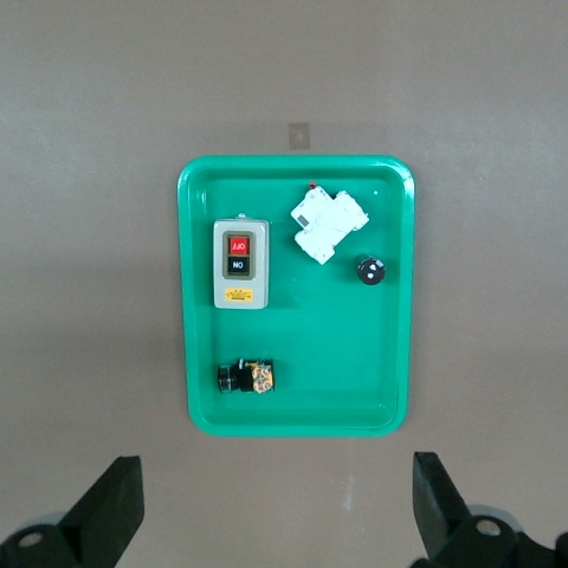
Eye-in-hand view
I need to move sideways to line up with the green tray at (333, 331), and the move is 3.9 centimeters to the right.
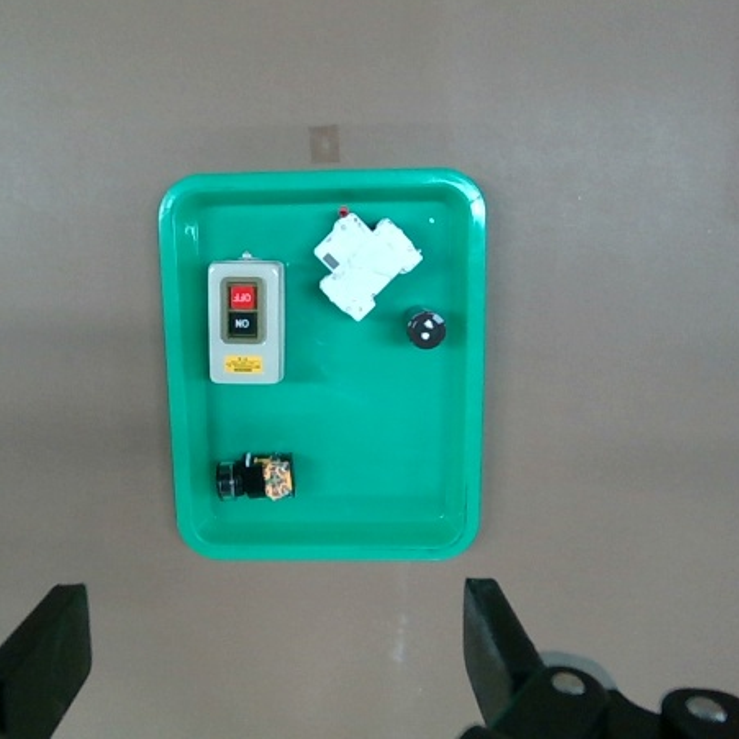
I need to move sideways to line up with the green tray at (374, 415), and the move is 5.8 centimeters to the right.
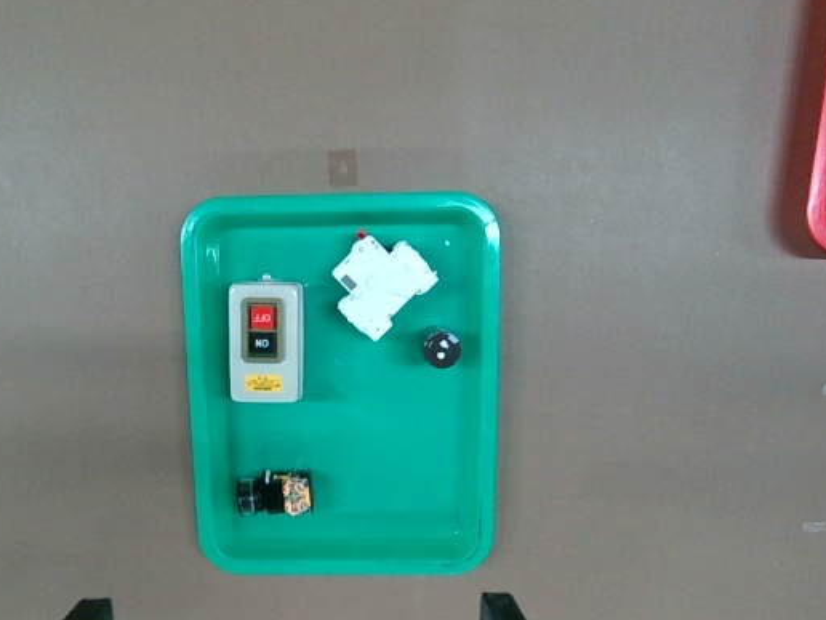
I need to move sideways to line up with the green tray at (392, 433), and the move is 5.8 centimeters to the right.
